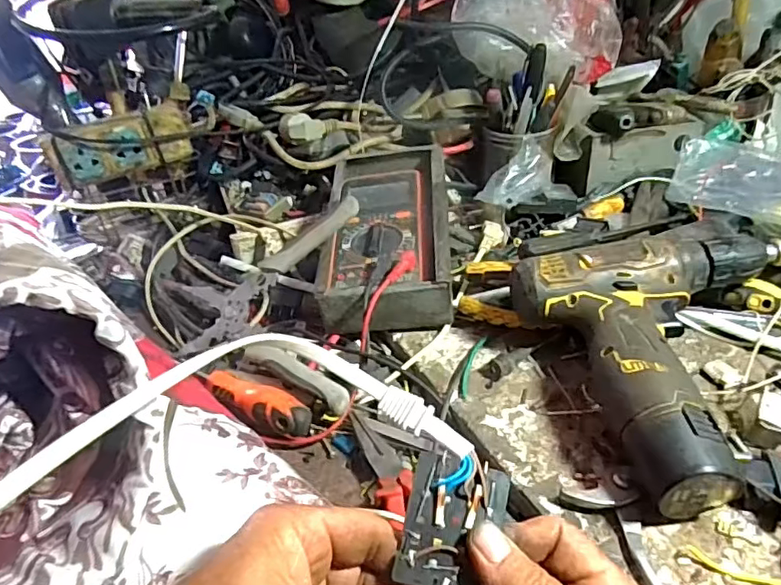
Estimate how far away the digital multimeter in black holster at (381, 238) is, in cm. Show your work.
Edge pixels: (384, 152), (383, 331)
True span: about 16.1 cm
Span in the image = sqrt((384 - 383)^2 + (331 - 152)^2) = 179 px
Focal length: about 570 px
Depth = focal length * true span / span in the image = 570 * 16.1 / 179 = 51.3 cm
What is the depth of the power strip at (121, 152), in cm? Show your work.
Edge pixels: (48, 162), (191, 124)
True span: about 15.2 cm
Span in the image = sqrt((191 - 48)^2 + (162 - 124)^2) = 148 px
Depth = focal length * true span / span in the image = 570 * 15.2 / 148 = 58.5 cm
